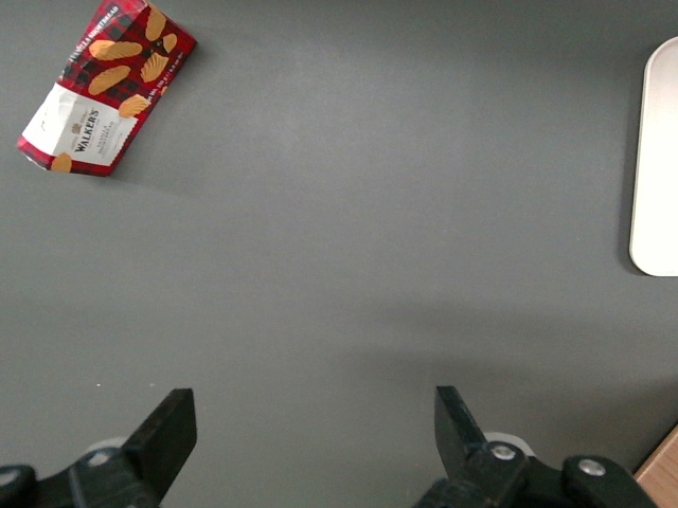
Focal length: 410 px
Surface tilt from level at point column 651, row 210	1 degree
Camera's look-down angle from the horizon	81 degrees
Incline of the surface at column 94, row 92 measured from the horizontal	80 degrees
